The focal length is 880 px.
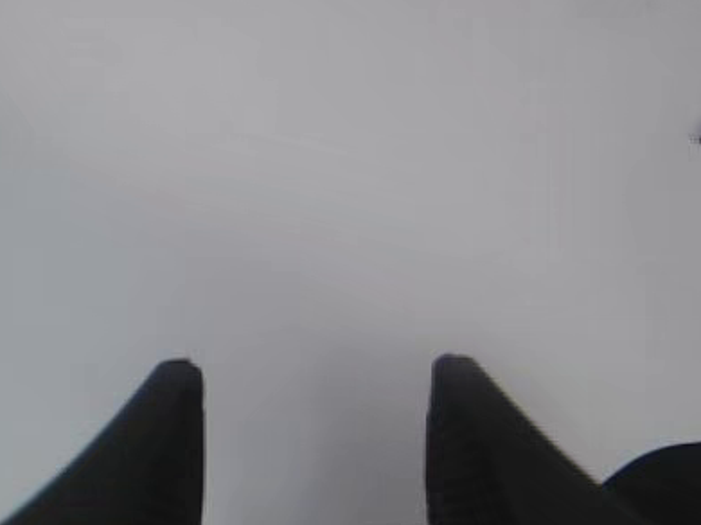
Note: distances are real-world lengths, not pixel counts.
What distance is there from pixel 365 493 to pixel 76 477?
29.7 cm

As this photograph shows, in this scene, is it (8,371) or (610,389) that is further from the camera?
(610,389)

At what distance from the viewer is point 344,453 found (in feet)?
1.22

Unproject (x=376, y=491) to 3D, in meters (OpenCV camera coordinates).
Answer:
(0.010, 0.094, 0.375)

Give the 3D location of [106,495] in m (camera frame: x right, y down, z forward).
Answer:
(-0.023, 0.022, 0.085)

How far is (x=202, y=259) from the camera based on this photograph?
0.35m

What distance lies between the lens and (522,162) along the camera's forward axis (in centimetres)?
36.5

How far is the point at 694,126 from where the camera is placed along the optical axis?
14.60 inches

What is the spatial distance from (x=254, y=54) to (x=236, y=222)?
0.07 m

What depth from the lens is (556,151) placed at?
36.6 cm

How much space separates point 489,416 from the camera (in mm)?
102

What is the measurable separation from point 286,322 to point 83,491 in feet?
0.91

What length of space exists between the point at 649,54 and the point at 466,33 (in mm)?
76

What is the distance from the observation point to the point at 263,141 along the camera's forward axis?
1.155 ft

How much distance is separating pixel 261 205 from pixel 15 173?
9.8 centimetres

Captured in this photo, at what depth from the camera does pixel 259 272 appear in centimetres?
35.8

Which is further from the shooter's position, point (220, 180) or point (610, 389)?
point (610, 389)

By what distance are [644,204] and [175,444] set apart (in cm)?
31.2

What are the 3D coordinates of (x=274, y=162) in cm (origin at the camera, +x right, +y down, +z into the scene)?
(-3.1, -4.0, 35.4)

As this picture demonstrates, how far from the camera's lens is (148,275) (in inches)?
13.91

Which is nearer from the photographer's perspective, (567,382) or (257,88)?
(257,88)
